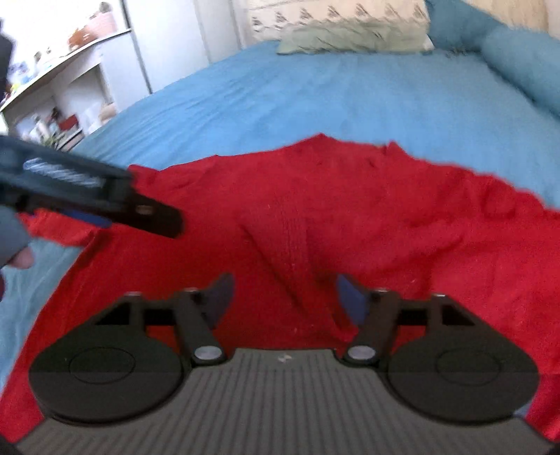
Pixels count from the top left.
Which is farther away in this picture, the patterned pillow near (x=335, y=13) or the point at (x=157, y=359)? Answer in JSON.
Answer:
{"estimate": "patterned pillow near (x=335, y=13)"}
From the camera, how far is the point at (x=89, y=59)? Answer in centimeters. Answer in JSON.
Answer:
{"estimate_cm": 63.8}
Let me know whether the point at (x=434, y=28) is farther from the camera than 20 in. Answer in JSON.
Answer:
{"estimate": true}
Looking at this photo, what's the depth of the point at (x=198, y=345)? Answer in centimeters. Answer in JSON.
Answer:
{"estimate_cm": 6.1}
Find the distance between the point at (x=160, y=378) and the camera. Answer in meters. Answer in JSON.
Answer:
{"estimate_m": 0.045}
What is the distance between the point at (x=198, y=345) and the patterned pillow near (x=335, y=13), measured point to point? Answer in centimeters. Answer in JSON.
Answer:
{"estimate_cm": 149.4}
